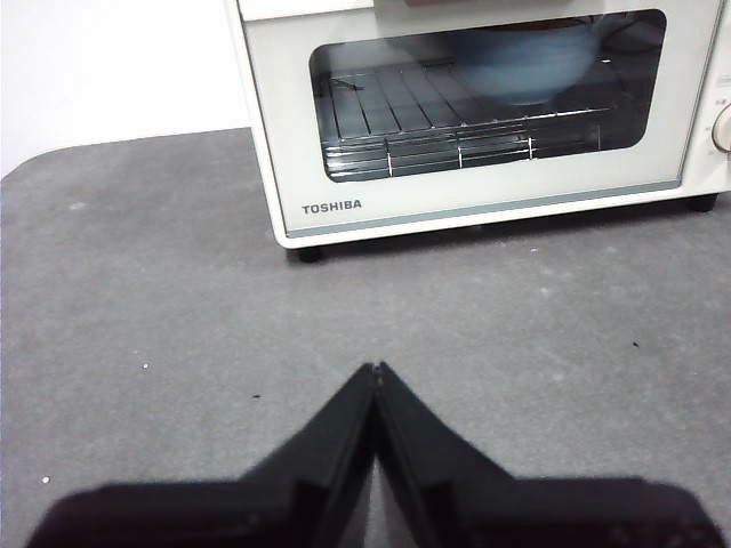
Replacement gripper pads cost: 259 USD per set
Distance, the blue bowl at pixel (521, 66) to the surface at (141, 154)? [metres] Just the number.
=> 0.505
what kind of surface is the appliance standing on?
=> A dark grey, speckled tabletop or counter.
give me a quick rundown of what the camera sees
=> A white Toshiba toaster oven with its door shut sits at the back of a dark grey surface, with a wire rack and something blue and rounded showing in its window. The dark gripper fingers come in from the bottom edge. The surface between them is clear apart from a few small specks.
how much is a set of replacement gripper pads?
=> 259 USD
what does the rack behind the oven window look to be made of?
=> It looks like metal wire.
